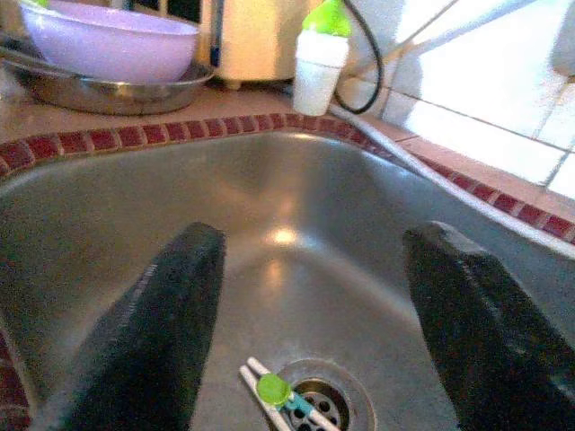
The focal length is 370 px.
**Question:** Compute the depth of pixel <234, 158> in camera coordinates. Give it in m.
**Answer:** 0.349 m.

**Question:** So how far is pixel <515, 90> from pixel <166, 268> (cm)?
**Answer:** 37.8 cm.

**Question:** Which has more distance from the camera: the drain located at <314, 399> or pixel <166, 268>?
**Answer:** The drain located at <314, 399>.

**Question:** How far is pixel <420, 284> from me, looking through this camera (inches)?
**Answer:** 3.6 in.

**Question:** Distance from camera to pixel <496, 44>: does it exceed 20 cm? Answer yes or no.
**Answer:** Yes.

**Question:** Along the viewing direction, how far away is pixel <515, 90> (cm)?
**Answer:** 33.7 cm.

